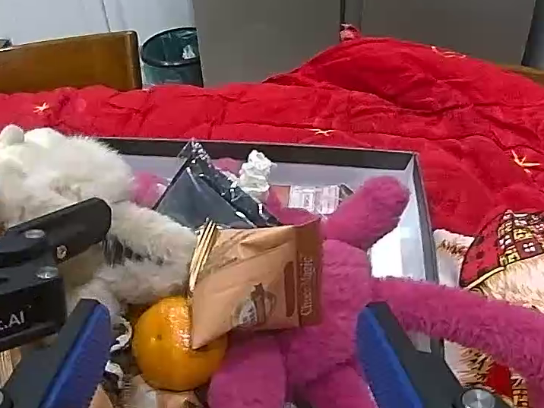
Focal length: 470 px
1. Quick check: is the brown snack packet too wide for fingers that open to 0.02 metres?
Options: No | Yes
Yes
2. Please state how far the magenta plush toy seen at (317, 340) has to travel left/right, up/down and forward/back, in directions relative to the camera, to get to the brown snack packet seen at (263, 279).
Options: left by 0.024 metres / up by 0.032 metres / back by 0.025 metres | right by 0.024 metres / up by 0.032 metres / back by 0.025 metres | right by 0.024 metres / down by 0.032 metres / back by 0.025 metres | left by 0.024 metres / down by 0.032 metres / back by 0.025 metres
left by 0.024 metres / up by 0.032 metres / back by 0.025 metres
